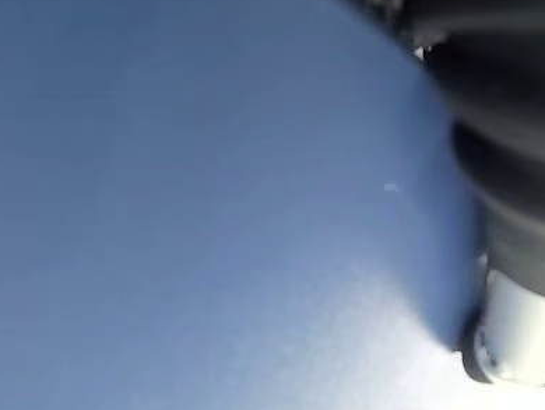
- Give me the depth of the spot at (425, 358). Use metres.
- 0.097 metres.
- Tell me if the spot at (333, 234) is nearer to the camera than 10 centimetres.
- Yes
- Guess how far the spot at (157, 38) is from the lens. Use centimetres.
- 4.7 centimetres.
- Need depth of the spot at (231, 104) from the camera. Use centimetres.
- I'd estimate 5.3 centimetres.
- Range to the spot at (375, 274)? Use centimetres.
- 7.7 centimetres, roughly.
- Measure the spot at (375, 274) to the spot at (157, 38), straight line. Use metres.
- 0.051 metres or so.
